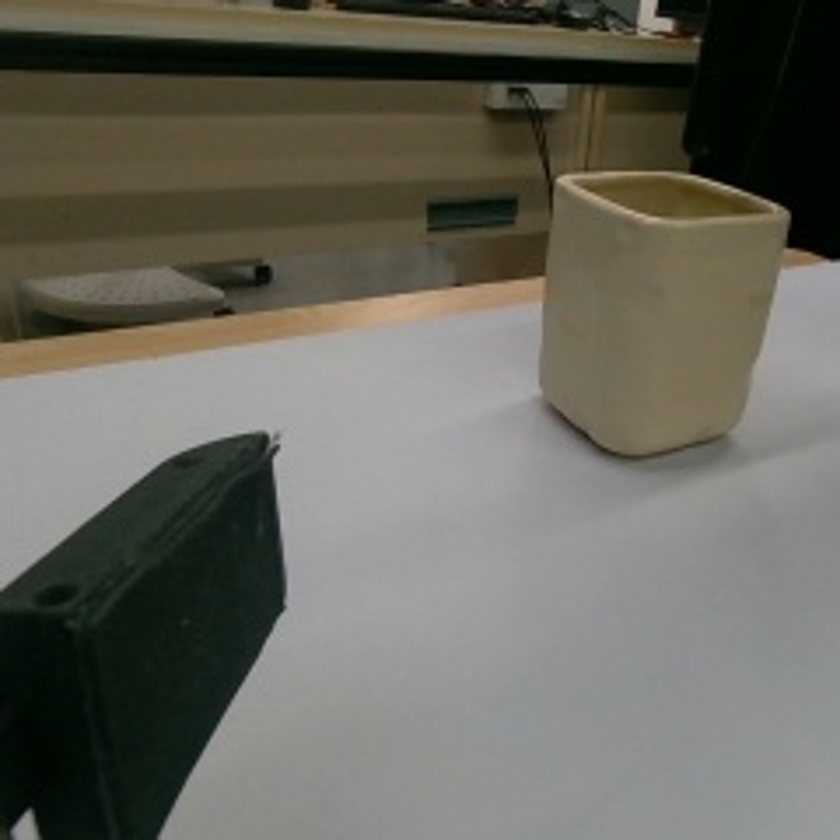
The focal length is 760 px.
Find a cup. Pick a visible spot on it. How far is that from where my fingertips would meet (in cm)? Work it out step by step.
Where the fingertips would meet: at (601, 470), depth: about 11.4 cm
Cup: at (666, 239), depth: about 28.2 cm
Forward = object depth - fingertip depth = 28.2 - 11.4 = 16.8 cm
Right of the fingertips: about 3.9 cm
Down from the fingertips: about -7.4 cm
Straight-line distance = sqrt(forward^2 + right^2 + down^2) = sqrt(16.8^2 + 3.9^2 + (-7.4)^2) = 18.8 cm
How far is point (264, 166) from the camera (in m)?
1.352
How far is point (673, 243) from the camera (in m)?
0.283
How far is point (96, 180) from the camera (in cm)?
122.7
